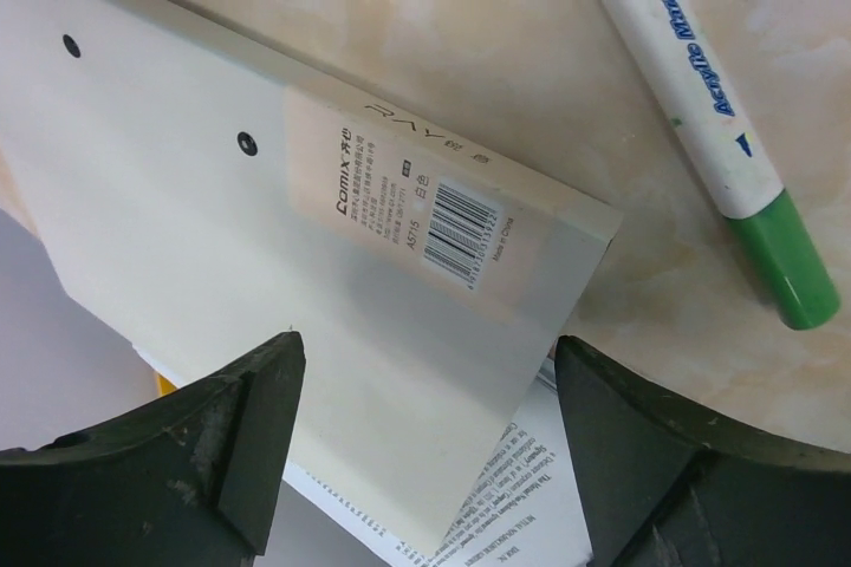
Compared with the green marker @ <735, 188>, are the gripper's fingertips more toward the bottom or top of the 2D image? Bottom.
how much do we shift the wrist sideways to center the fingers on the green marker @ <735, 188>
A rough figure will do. Right 6 cm.
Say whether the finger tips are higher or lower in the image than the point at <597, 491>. Higher.
